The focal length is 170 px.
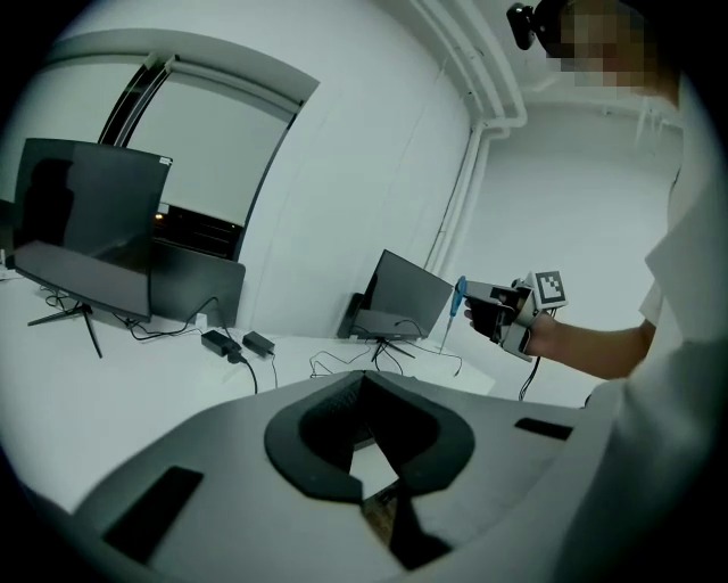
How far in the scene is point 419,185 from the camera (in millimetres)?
925

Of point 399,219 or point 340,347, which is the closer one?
point 340,347

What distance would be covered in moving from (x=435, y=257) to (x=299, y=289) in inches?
36.18

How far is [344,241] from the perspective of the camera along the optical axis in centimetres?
77.8

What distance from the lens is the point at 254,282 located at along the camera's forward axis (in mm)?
589

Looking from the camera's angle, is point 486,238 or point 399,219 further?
point 486,238

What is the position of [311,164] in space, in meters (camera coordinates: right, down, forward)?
(-0.203, -0.491, 0.572)

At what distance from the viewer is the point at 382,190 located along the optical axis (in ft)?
2.632

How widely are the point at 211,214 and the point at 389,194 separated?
0.852m

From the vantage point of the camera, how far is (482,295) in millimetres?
258

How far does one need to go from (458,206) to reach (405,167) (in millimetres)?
540

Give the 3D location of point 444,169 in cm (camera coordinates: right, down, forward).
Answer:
(57.3, -85.2, 100.2)

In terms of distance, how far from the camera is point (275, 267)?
24.94 inches

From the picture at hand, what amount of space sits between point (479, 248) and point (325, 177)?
121.8 cm

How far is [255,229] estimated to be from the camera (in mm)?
530

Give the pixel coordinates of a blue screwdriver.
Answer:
(460, 300)

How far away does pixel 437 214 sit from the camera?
1.105 meters

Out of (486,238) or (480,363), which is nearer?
(480,363)
